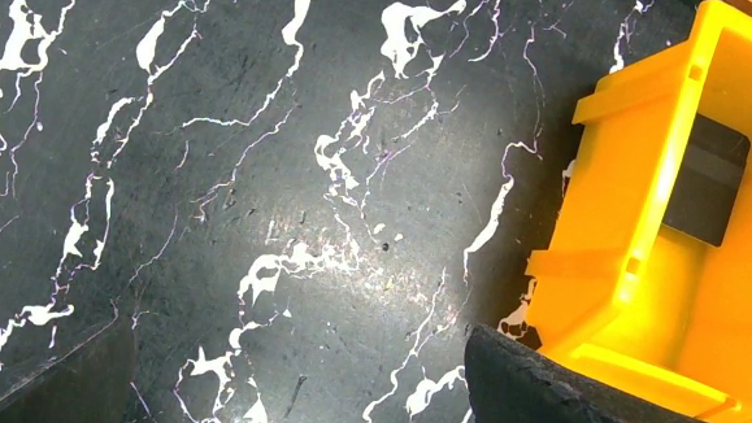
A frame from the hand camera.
[request] Would the yellow bin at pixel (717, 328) remain out ahead of the end effector after it moves 120 millimeters forward? (yes/no)
[reply] No
[request] I need to line up with the yellow bin. How far sideways (mm)? Number only. Count right as positive.
[reply] 229
